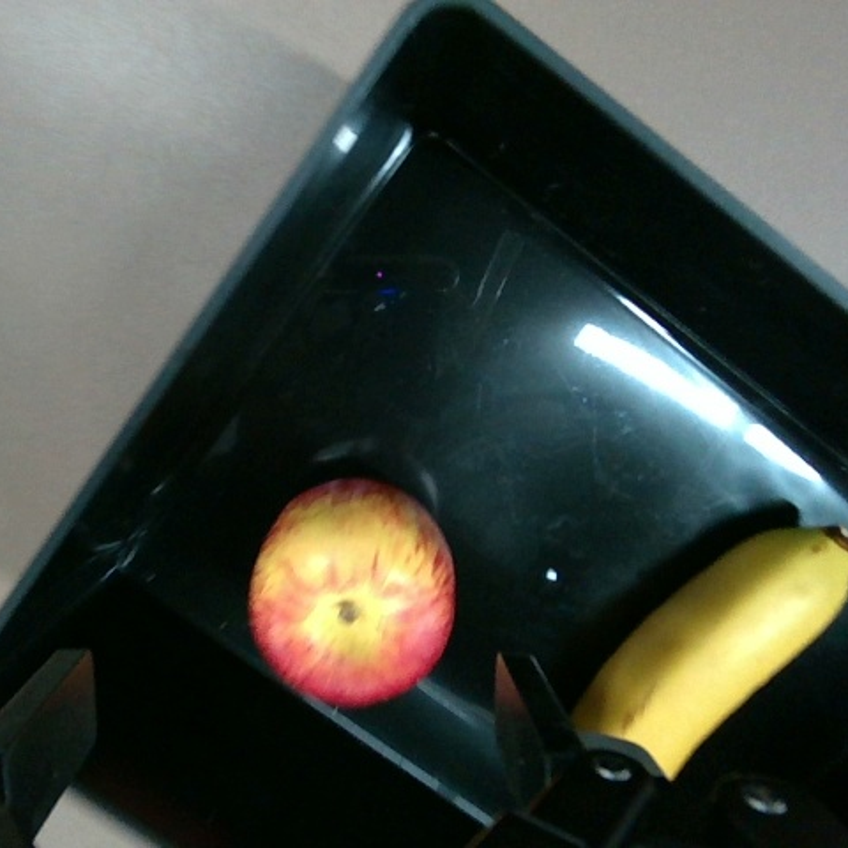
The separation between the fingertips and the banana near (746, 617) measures 17.7cm.
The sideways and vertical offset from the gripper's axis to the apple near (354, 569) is 1.5cm right and 1.3cm up.
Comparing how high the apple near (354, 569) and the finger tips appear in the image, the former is higher.
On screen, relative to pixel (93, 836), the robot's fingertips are higher.
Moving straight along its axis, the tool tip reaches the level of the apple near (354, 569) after 5.7cm.
